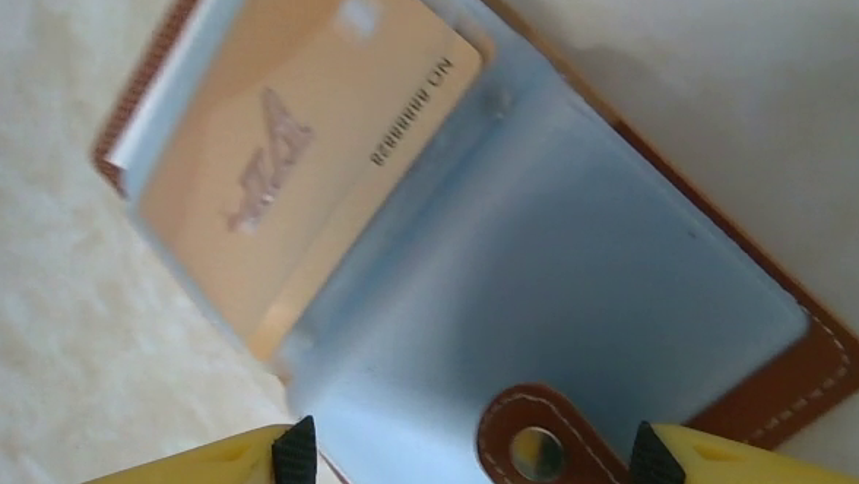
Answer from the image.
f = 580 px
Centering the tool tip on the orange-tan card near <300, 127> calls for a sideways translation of 3.5 centimetres to the left.
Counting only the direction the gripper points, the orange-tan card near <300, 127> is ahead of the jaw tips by 4.9 centimetres.
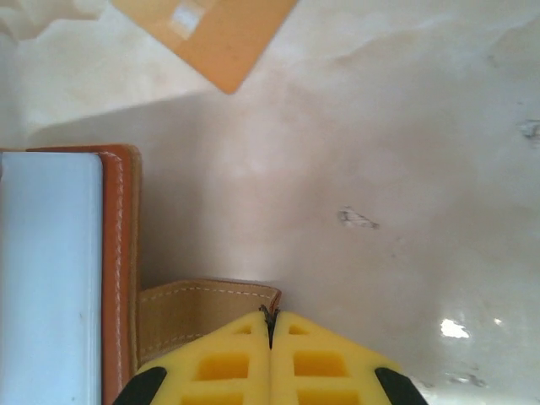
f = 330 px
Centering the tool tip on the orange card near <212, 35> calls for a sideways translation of 1.8 centimetres to the left.
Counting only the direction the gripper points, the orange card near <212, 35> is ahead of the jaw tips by 4.4 centimetres.
